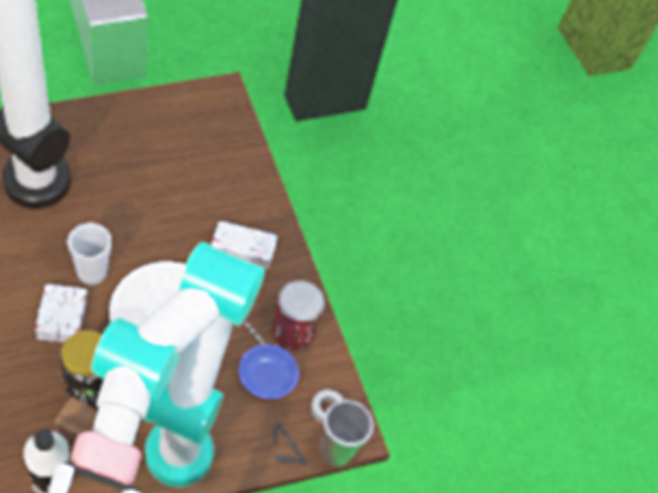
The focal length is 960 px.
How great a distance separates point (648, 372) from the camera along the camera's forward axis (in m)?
2.762

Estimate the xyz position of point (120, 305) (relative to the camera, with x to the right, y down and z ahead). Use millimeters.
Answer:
(-359, 103, 1606)

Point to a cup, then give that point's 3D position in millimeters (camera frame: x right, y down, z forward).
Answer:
(89, 245), at (-418, -1, 1629)

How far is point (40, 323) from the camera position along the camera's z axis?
60.94 inches

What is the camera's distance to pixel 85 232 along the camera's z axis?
1.601 meters

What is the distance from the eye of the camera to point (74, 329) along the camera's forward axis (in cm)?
155.2

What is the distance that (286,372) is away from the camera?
160.2 centimetres

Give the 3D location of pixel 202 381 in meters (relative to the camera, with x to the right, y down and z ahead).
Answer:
(-0.174, 0.183, 1.281)

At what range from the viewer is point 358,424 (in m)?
1.503

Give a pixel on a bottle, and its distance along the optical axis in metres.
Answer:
(46, 459), 1.324 metres

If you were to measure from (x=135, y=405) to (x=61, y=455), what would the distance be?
0.267m

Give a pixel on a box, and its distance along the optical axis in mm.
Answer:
[61,312], 1566 mm

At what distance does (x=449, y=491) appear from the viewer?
246.5 cm

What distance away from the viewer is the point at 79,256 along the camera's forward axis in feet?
5.097
